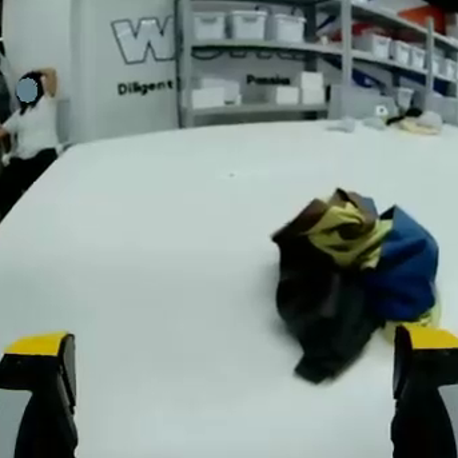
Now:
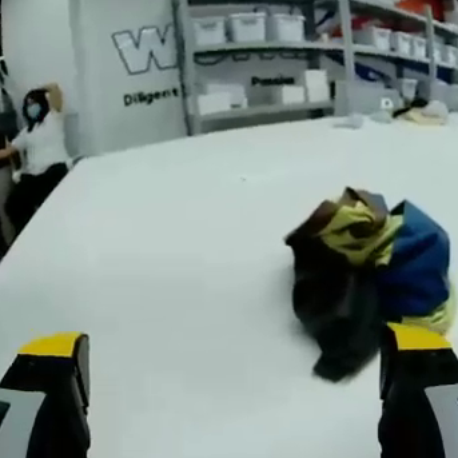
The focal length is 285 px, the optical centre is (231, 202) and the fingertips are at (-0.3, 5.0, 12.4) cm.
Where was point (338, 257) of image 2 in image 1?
[324, 257]
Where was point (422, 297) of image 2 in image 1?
[408, 302]
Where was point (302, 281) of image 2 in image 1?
[287, 280]
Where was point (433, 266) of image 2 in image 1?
[420, 272]
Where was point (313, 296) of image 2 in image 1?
[297, 295]
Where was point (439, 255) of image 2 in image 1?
[427, 262]
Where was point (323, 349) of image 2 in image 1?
[305, 349]
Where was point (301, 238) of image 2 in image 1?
[288, 236]
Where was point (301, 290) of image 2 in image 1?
[285, 289]
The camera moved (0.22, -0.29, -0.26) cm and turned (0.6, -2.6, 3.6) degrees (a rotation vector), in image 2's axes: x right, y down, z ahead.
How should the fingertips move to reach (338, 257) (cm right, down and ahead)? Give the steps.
In image 1: (324, 257)
Lens distortion: small
With the camera's turn undone = (324, 257) rotated by (-0.6, 2.6, -3.6) degrees = (342, 255)
Disparity in x = 342 − 338 = 4 px, too small to triangulate
Depth ≈ 24.8 cm
Right of the camera ≈ 9.9 cm
Down from the camera ≈ 5.1 cm
From the fingertips = (right, down, depth) − fingertips = (9.9, 5.1, 24.8) − (-0.3, 5.0, 12.4) = (10.2, 0.1, 12.4) cm
Would closing now pinch that exact spot? no
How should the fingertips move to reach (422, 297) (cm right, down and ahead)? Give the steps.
In image 1: (408, 302)
Lens distortion: too large to triangulate
Depth ≈ 18.9 cm
Right of the camera ≈ 16.0 cm
Down from the camera ≈ 8.0 cm
From the fingertips = (right, down, depth) − fingertips = (16.0, 8.0, 18.9) − (-0.3, 5.0, 12.4) = (16.3, 3.0, 6.5) cm
Would closing now pinch that exact spot? no
